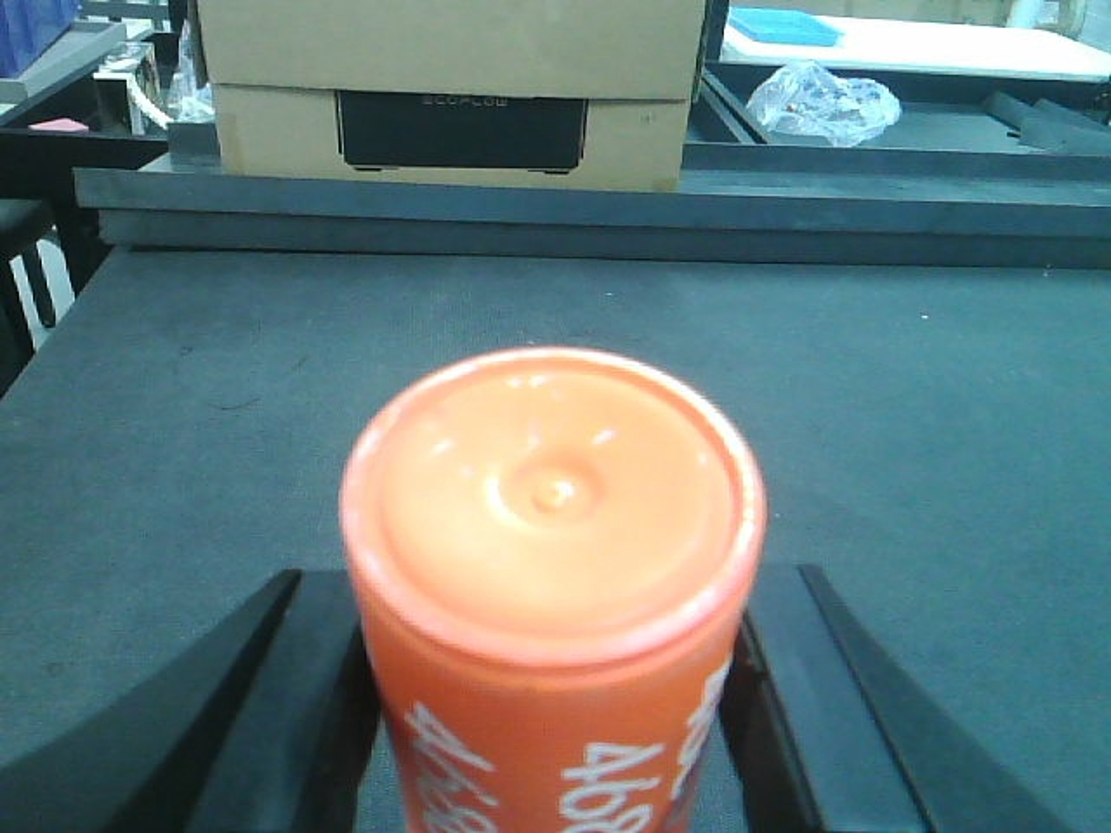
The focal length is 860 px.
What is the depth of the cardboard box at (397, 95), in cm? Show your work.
Real span ≈ 45.9 cm
Edge pixels: (216, 95), (690, 95)
Span in the image = 690 - 216 = 474 px
Distance from the camera = focal length · real span / span in the image = 860 · 45.9 / 474 = 83.3 cm
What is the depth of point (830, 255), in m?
0.971
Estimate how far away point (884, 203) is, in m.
0.941
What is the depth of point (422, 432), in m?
0.105
